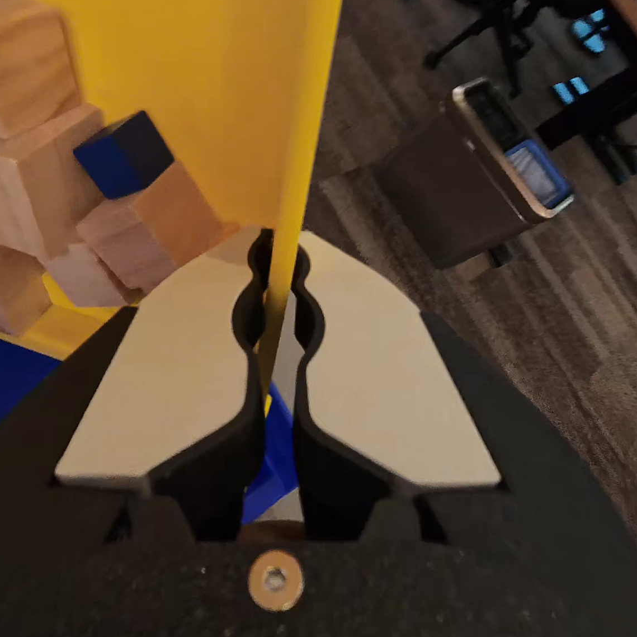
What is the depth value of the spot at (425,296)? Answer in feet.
Around 4.7 feet.

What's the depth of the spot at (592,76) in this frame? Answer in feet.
Around 7.9 feet.

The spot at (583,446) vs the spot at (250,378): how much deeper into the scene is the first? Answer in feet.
Something like 4.8 feet.

